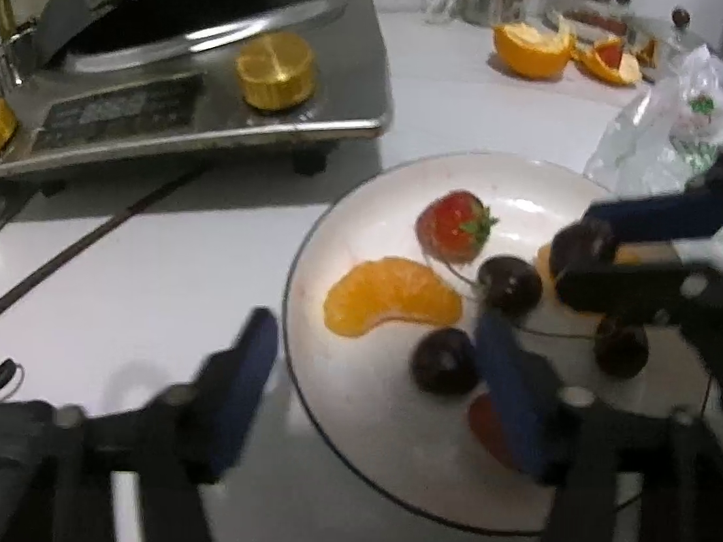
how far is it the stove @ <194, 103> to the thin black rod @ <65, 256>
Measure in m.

Roughly 0.133 m.

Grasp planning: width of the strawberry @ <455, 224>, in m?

Roughly 0.036 m.

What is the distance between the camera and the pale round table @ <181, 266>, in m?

Roughly 0.200 m.

